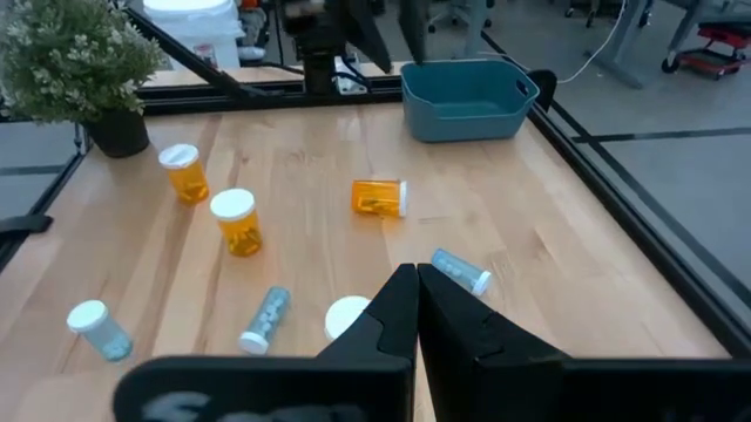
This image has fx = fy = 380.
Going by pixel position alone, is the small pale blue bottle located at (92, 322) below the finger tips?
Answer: yes
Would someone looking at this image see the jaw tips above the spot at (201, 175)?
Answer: no
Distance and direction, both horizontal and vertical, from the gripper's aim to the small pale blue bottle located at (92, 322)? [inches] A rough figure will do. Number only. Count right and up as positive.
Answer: [-9, -5]
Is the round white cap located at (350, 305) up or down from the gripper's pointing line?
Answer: down
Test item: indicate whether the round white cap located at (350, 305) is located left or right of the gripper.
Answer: left
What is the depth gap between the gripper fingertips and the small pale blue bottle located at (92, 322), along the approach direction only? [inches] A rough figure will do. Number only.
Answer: 6
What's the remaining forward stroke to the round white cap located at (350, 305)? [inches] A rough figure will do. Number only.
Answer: 7
